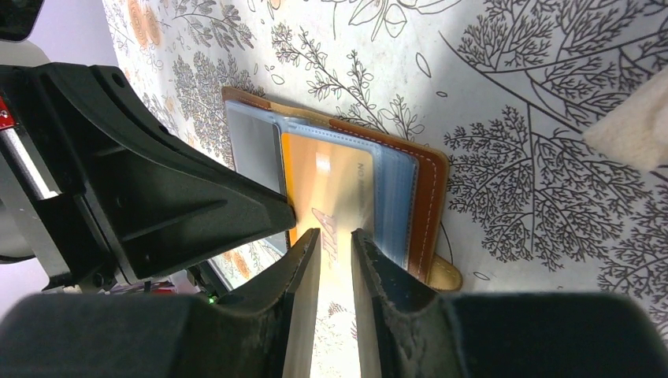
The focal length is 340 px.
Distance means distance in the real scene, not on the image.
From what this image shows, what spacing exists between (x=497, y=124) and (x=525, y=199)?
0.023m

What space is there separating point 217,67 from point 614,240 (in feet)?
0.717

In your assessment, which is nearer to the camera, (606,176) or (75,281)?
(606,176)

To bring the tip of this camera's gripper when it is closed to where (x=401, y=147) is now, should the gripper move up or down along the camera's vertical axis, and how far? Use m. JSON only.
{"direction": "up", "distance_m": 0.035}

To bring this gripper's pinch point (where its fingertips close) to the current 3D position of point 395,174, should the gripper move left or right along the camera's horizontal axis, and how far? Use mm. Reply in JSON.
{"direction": "right", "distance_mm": 22}

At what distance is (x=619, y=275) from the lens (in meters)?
0.088

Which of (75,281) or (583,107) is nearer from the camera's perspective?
(583,107)

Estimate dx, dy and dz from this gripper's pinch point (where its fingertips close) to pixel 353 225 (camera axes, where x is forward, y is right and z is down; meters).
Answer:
(0.001, 0.008, -0.004)

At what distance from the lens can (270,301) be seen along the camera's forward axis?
0.070m

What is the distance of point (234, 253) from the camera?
12.85 inches

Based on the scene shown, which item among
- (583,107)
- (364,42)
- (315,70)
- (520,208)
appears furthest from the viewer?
(315,70)

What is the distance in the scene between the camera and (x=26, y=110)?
0.416 feet

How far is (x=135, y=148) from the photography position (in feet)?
0.467

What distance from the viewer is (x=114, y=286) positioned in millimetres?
156

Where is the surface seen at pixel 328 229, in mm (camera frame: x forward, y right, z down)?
(164, -4, 18)

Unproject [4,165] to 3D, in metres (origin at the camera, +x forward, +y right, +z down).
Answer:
(0.127, -0.125, -0.010)

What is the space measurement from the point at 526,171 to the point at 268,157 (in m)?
0.129

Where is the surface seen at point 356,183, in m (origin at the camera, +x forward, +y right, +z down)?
(0.141, 0.008, -0.004)

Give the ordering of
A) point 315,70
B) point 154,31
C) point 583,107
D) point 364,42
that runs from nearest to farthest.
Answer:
point 583,107 → point 364,42 → point 315,70 → point 154,31

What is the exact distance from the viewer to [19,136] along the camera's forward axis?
12.7 cm

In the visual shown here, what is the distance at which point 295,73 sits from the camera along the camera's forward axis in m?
0.160

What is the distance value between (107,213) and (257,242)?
0.133m

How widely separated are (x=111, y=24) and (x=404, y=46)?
1.346 feet

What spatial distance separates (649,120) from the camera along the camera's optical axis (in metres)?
0.064

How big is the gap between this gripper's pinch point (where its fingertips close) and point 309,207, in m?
0.026

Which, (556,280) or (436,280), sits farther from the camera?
(436,280)

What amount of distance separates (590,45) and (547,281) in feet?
0.218
